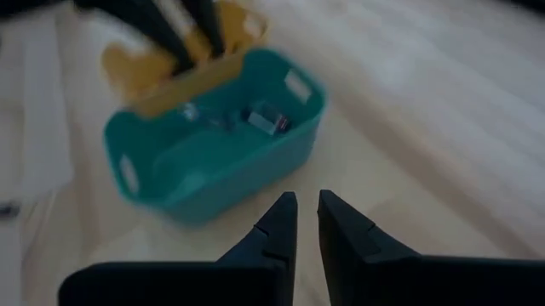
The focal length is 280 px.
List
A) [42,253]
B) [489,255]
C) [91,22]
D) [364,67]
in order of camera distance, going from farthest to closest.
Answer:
[91,22] > [364,67] > [42,253] > [489,255]

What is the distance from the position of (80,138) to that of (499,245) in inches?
14.81

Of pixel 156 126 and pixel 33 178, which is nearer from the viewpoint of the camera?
pixel 156 126

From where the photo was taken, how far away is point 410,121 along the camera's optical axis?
0.841ft

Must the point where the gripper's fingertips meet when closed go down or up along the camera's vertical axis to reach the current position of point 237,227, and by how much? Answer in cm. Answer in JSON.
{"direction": "down", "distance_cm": 3.7}

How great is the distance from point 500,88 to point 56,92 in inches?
19.24

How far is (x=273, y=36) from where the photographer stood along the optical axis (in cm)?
35.7

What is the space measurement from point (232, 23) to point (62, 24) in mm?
315

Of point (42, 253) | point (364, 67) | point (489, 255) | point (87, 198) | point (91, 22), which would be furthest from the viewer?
point (91, 22)

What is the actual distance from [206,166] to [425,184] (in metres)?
0.182

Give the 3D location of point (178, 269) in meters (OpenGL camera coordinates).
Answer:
(-0.013, -0.015, -0.037)

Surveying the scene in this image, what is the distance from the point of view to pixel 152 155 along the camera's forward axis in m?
0.248

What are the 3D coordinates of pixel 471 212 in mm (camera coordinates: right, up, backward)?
(144, -42, -203)

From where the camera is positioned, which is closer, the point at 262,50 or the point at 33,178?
the point at 262,50

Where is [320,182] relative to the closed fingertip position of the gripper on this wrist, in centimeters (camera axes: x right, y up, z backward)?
(2.7, -0.4, -12.1)

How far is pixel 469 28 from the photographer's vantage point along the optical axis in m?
0.326

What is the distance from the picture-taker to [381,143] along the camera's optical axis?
24.6 cm

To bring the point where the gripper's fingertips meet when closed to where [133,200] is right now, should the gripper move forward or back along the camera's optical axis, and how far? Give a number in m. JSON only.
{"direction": "forward", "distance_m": 0.058}

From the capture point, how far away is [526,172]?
217 mm

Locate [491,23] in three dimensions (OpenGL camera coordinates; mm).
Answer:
(256, 155, -327)

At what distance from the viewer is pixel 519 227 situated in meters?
0.194

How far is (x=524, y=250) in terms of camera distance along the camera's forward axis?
0.185 metres

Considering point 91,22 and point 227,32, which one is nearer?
point 227,32

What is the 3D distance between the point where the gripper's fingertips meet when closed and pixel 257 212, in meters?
0.117

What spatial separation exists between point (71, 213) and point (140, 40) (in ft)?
0.841

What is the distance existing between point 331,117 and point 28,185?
0.292m

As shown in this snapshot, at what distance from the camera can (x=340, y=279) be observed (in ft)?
0.246
